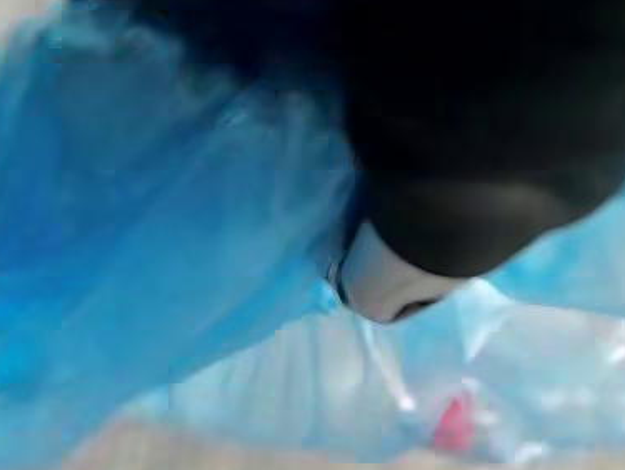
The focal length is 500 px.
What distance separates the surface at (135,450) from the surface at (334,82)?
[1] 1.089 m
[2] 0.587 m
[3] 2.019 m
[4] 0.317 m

[2] 0.587 m

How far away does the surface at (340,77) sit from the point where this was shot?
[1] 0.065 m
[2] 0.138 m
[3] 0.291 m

[1] 0.065 m

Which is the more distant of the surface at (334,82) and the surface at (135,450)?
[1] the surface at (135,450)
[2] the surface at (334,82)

[1] the surface at (135,450)

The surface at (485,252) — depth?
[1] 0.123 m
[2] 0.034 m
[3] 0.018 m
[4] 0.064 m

[4] 0.064 m

